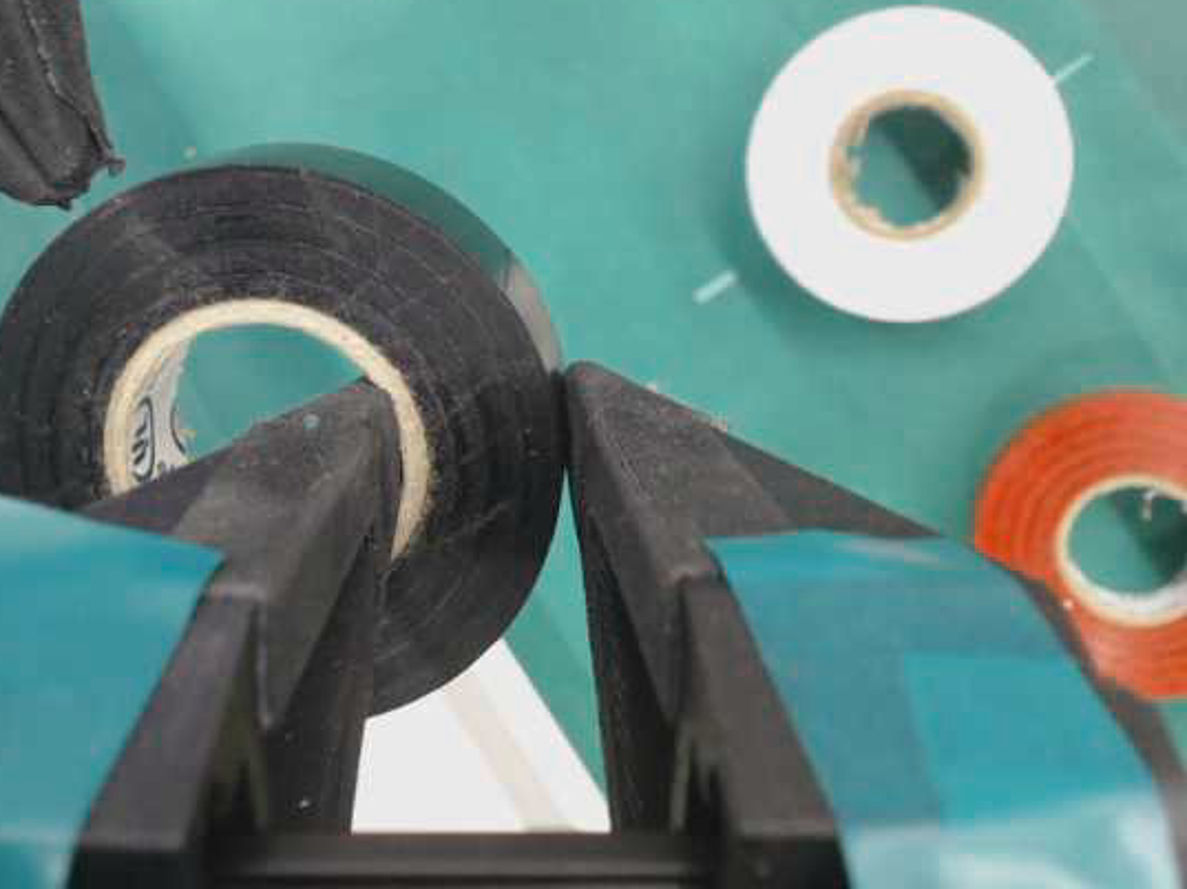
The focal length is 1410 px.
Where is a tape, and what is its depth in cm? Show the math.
Location: (944, 60)
Endpoints: (748, 164), (1070, 164)
Span in pixels = 1070 - 748 = 322 px
True span ~ 7.7 cm
Distance = focal length * true span / span in pixels = 1410 * 7.7 / 322 = 33.7 cm
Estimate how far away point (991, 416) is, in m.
0.37
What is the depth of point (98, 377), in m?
0.16
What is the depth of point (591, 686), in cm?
40.8
